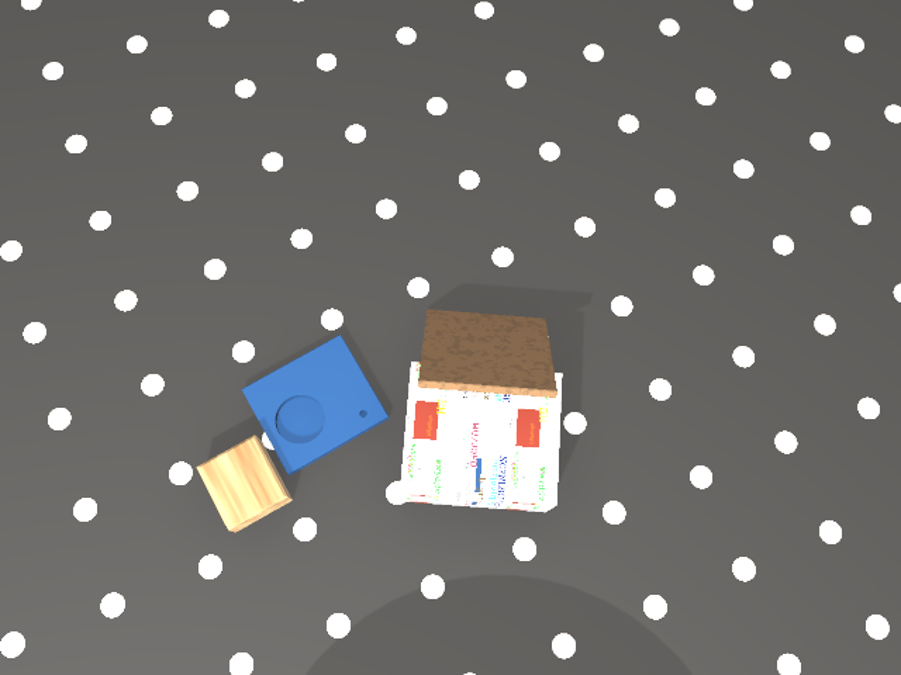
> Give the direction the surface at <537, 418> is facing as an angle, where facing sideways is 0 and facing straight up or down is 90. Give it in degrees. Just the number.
90
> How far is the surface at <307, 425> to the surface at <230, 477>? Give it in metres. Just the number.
0.055
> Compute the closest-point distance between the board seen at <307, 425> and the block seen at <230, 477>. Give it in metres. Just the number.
0.005
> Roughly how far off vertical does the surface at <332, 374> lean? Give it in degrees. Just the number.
90
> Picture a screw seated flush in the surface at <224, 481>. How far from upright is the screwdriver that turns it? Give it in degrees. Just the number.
0
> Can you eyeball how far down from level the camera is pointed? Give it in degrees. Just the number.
74
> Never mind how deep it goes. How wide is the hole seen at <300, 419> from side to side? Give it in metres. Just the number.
0.029
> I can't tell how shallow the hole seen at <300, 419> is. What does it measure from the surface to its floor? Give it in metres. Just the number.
0.006
